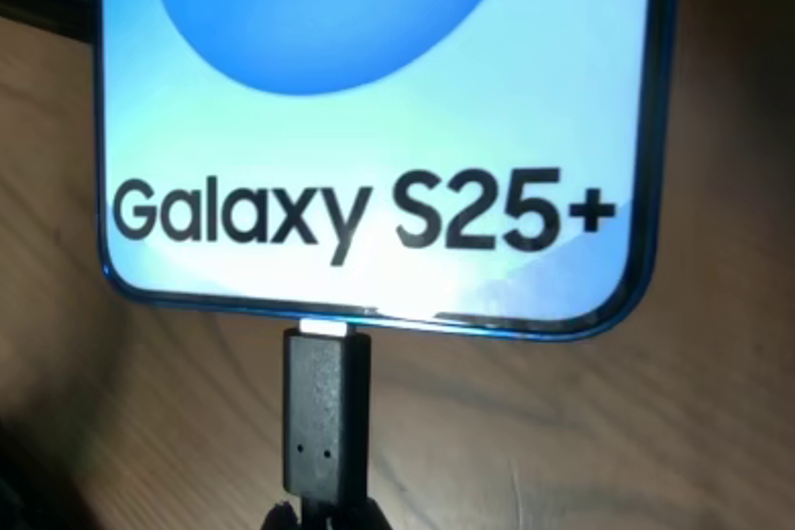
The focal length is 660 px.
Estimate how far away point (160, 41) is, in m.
0.090
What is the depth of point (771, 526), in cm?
23.0
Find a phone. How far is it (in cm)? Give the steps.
Position in the image: (382, 115)
Edge pixels: (96, 146), (661, 146)
Apparent size = 661 - 96 = 565 px
Physical size ~ 7.4 cm
Depth = focal length * physical size / apparent size = 660 * 7.4 / 565 = 8.6 cm
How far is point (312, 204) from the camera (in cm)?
8.3
